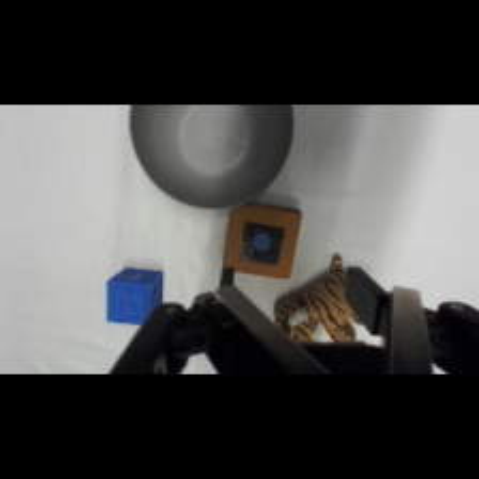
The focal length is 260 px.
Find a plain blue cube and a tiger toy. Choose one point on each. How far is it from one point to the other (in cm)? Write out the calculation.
Plain blue cube: pixel (133, 294), depth: about 33.3 cm
Tiger toy: pixel (321, 311), depth: about 32.7 cm
Offset across the image: about 24.1 cm
Depth offset = 33.3 - 32.7 = 0.6 cm
Distance = sqrt(offset across the image^2 + depth offset^2) = sqrt(24.1^2 + 0.6^2) = 24.1 cm
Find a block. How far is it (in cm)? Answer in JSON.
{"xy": [261, 242], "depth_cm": 33.2}
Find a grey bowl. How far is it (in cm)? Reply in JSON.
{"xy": [212, 150], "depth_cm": 34.4}
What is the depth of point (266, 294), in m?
0.383
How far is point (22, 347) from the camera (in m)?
0.400
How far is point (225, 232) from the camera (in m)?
0.367
